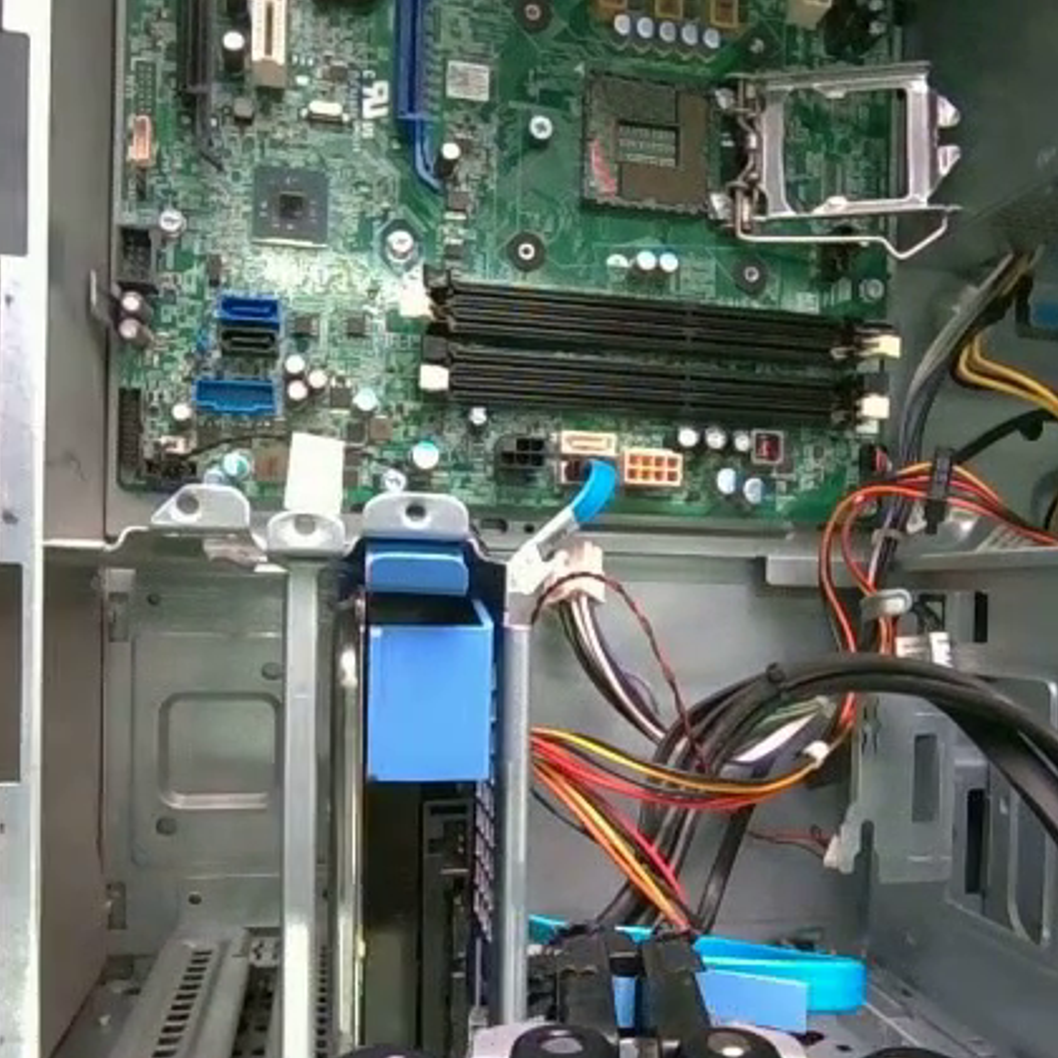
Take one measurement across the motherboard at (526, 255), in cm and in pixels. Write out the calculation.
True size ≈ 24.4 cm
Edges: (115, 248), (888, 262)
Apparent size = √((888 − 115)² + (262 − 248)²) = 773 px
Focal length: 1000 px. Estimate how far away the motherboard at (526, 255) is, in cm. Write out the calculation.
Distance = focal length × true size ÷ apparent size = 1000 × 24.4 ÷ 773 = 31.6 cm
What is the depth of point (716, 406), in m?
0.321
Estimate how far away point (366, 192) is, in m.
0.302
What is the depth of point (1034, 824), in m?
0.283
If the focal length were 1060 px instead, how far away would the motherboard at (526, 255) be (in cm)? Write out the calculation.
Distance = focal length × true size ÷ apparent size = 1060 × 24.4 ÷ 773 = 33.5 cm
